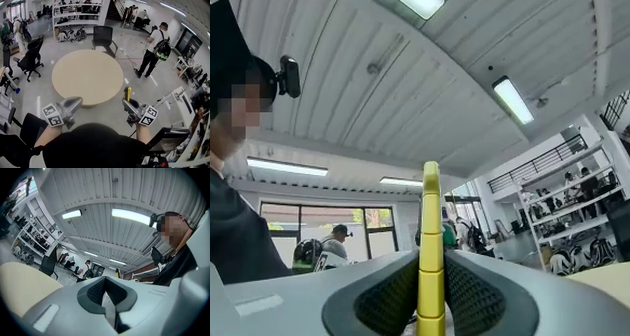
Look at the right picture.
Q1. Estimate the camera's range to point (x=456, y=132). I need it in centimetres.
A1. about 278.7 centimetres

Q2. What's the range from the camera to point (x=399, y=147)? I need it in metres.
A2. about 2.862 metres

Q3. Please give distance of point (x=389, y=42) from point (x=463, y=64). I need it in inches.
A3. about 32.9 inches

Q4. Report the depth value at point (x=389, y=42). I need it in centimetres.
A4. about 129.8 centimetres

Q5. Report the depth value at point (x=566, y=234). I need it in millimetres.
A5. about 2124 millimetres

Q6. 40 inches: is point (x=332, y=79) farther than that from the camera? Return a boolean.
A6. true

